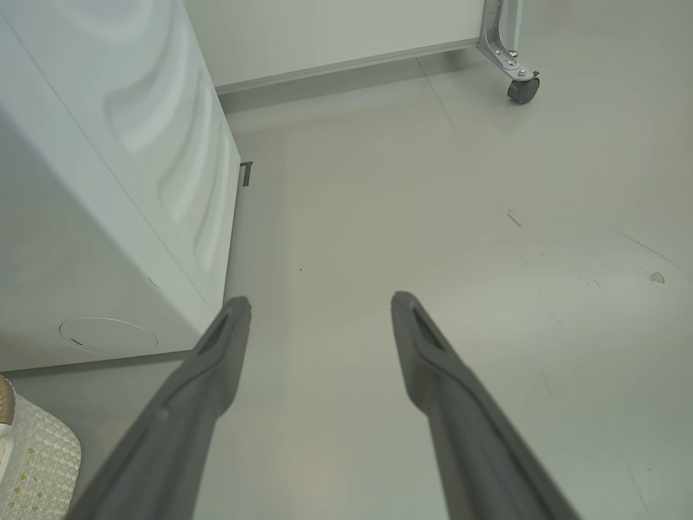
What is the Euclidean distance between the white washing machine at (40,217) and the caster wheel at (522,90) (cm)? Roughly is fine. My estimate is 83 centimetres.
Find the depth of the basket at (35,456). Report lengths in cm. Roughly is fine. About 33 centimetres from the camera.
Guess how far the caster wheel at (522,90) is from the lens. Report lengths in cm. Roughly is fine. 75 centimetres, roughly.
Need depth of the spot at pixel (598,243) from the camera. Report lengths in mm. The depth is 537 millimetres.
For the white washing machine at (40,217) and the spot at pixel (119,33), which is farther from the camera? The farther one is the spot at pixel (119,33).
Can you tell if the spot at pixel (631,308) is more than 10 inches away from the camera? yes
